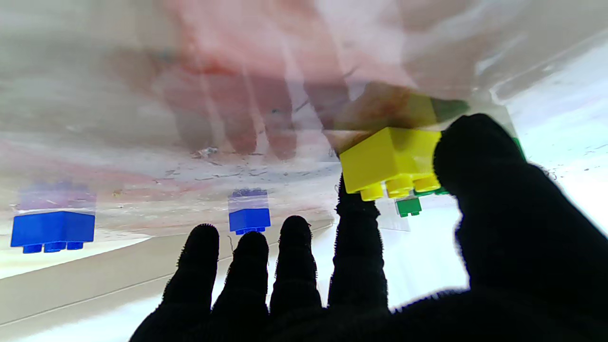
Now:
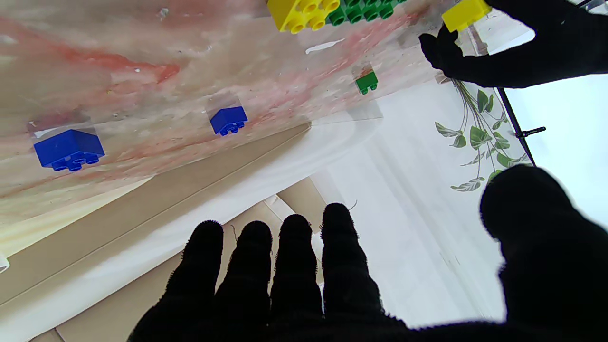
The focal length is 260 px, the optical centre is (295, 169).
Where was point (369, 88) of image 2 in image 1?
[410, 214]
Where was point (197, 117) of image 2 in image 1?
[216, 211]
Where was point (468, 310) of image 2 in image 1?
out of view
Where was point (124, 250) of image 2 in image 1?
[83, 319]
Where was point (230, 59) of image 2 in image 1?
[273, 183]
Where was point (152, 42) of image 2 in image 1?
[185, 167]
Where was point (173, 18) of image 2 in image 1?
[220, 154]
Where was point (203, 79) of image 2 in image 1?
[235, 192]
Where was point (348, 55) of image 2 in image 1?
hidden
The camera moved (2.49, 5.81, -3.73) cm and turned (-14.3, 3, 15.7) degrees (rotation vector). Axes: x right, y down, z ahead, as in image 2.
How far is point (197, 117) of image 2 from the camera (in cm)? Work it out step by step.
Same point in image 1: (216, 211)
Lens distortion: small
With the camera's turn undone = (216, 211) rotated by (14.3, -3, -15.7) degrees = (208, 168)
Shift in y = 168 - 117 = 51 px
Pixels from centre = 168 - 169 = -1 px
Depth = (focal length * move down - pixels from centre * move ahead) / shift = (260 * 5.81 - (-1) * (-3.73)) / 51 = (1510.6 - 3.73) / 51 = 1506.87 / 51 = 29.5 cm
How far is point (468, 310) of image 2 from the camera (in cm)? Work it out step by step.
Same point in image 1: out of view, so can't triangulate
Estimated depth ≈ 70.1 cm
